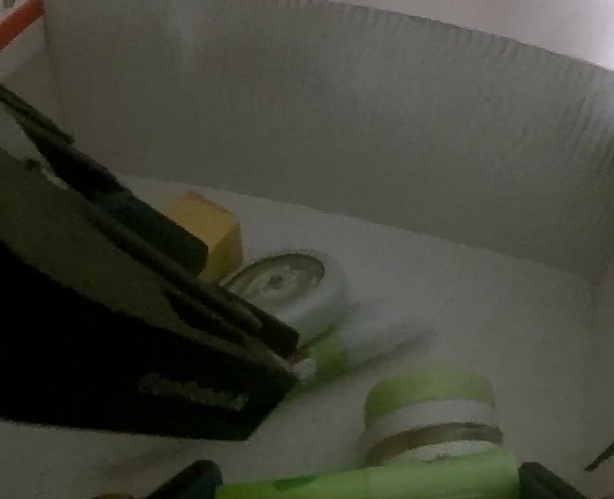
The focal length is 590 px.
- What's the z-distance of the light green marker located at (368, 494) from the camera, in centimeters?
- 13.3 centimeters
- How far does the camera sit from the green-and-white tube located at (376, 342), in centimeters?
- 21.4 centimeters
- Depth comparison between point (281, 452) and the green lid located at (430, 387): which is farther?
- point (281, 452)
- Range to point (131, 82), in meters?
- 0.244 meters
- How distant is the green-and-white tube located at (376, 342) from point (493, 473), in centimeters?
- 8.6 centimeters
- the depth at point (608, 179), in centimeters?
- 20.7 centimeters
